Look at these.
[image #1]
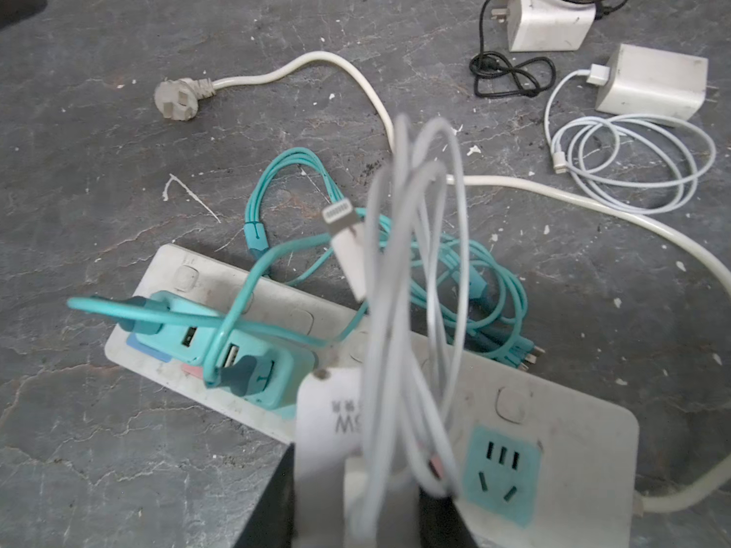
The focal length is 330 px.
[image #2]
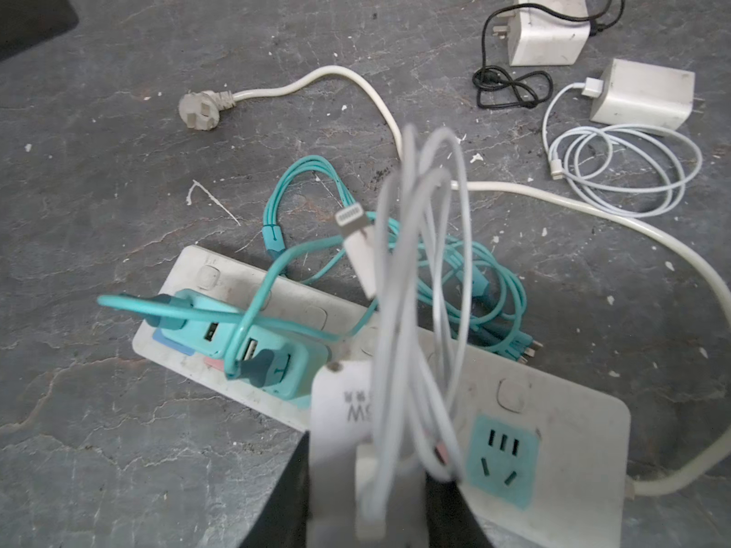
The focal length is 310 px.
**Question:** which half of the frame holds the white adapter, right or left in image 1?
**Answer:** right

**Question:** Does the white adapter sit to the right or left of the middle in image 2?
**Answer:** right

